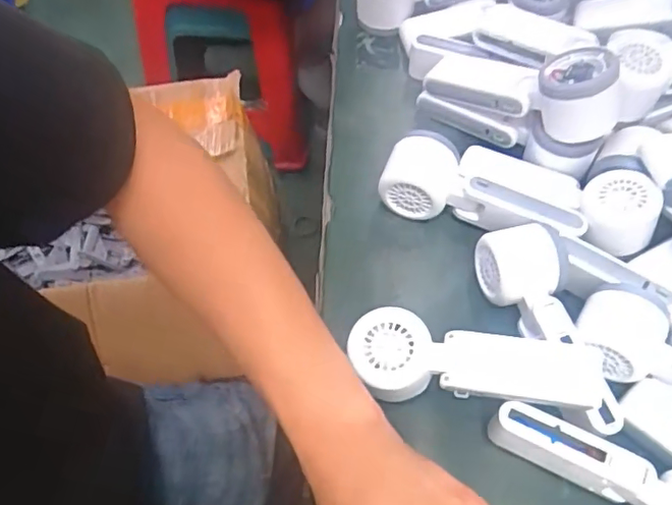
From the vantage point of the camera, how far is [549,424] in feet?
1.22

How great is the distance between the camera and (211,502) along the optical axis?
1.731 feet

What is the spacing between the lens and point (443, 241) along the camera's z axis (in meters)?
0.48

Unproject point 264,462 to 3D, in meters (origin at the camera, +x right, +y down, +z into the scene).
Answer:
(-0.077, 0.227, 0.594)

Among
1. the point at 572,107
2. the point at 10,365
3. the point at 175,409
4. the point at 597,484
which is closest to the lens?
the point at 10,365

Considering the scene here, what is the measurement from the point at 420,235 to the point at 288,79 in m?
0.81

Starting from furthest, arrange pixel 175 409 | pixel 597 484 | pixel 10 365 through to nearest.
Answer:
1. pixel 175 409
2. pixel 597 484
3. pixel 10 365

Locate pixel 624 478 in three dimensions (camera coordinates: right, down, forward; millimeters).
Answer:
(184, 145, 352)

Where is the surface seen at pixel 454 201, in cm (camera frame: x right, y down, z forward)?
(9.6, -4.0, 46.9)

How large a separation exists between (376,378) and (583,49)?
0.995 ft

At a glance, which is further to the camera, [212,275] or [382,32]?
[382,32]

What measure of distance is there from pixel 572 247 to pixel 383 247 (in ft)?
0.49

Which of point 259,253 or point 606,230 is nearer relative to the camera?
point 259,253

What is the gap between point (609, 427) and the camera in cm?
37.3

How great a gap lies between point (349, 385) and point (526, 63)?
324mm

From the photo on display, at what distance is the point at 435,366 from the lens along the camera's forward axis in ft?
1.24

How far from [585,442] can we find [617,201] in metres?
0.19

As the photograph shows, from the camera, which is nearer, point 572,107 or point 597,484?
point 597,484

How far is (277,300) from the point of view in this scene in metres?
0.34

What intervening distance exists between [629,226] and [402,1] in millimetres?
293

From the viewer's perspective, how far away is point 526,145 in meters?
0.51

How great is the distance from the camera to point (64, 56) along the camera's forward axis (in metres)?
0.31

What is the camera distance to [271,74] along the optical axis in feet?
3.81
